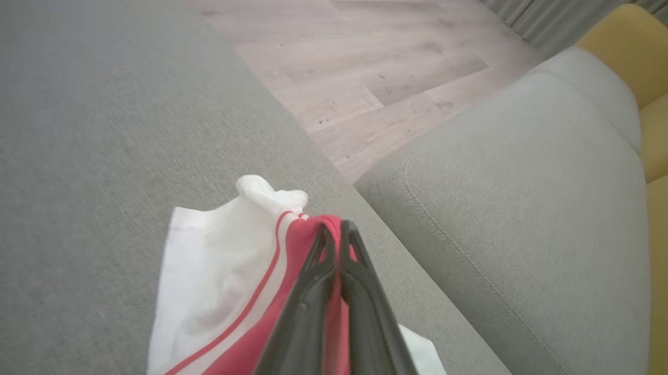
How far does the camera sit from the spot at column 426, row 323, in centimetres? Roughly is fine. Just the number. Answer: 25
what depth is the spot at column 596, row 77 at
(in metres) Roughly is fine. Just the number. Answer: 1.16
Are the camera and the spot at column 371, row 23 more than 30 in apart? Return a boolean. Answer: True
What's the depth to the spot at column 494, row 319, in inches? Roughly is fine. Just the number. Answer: 14
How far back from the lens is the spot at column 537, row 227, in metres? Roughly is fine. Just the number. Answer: 0.41
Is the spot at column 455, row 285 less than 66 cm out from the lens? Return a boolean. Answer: True
